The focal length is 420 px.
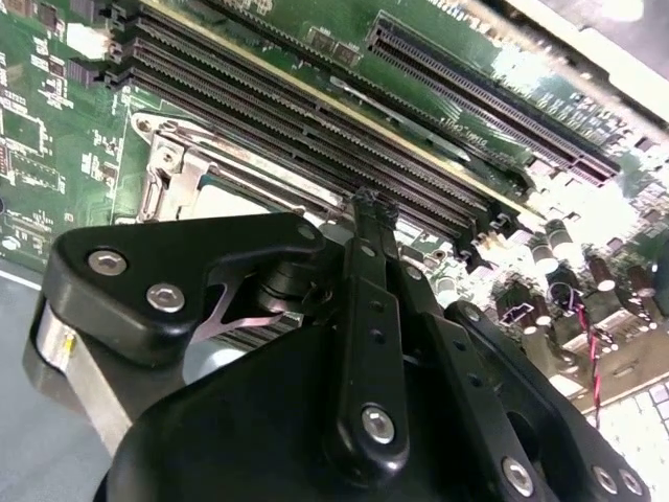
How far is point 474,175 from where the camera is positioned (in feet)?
0.45

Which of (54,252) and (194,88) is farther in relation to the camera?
(194,88)

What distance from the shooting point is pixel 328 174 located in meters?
0.15

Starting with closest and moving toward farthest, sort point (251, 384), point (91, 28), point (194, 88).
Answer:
point (251, 384)
point (91, 28)
point (194, 88)

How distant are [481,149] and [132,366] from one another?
122 millimetres

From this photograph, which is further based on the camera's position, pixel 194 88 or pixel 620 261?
pixel 620 261

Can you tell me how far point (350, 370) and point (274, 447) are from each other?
0.02 meters

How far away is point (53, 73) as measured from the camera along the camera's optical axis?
0.14 m

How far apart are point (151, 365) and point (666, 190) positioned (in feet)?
0.55

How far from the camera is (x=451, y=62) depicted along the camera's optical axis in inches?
4.64

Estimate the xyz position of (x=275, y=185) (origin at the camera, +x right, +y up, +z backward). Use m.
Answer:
(-0.022, 0.024, -0.158)

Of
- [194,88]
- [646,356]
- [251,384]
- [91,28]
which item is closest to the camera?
[251,384]

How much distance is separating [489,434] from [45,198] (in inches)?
7.82

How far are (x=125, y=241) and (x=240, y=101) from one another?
76 mm

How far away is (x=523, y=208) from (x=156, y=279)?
106mm

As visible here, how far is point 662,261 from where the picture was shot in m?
0.16

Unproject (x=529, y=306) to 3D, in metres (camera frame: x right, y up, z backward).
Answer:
(0.083, -0.024, -0.174)

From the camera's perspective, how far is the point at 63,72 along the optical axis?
14.3 cm

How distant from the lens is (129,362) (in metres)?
0.07

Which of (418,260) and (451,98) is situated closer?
(451,98)

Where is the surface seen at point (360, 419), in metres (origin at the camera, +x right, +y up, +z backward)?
(0.004, -0.025, -0.062)

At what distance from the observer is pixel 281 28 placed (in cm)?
12.4

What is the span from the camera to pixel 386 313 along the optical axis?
0.09 m
